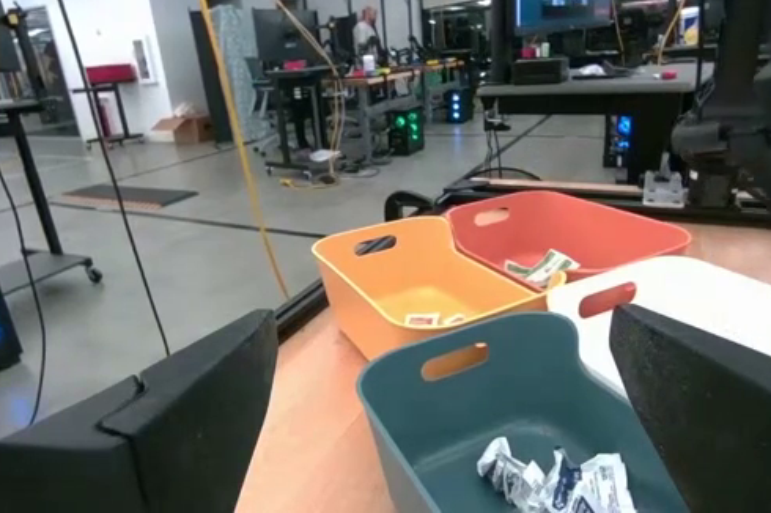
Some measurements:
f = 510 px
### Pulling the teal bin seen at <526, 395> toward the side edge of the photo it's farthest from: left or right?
Left

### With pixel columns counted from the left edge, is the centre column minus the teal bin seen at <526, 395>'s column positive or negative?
Negative

